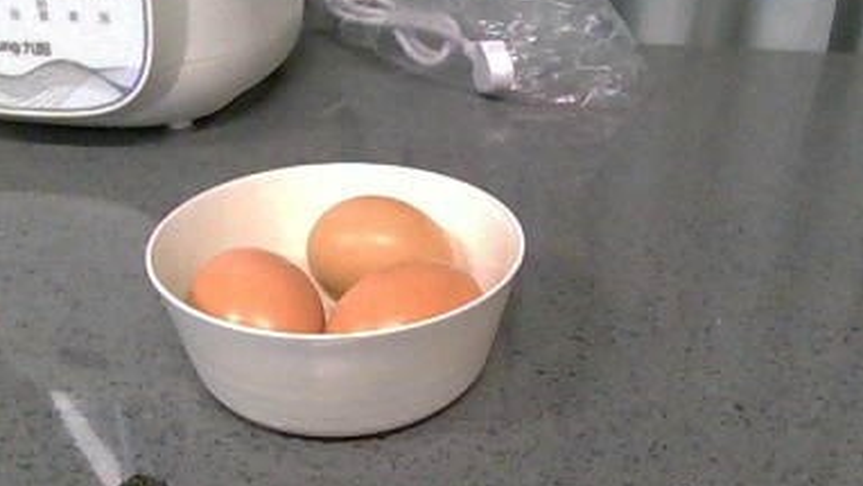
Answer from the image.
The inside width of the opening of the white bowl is 11 centimetres.
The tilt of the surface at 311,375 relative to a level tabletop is 74 degrees.
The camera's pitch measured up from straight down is 63 degrees.
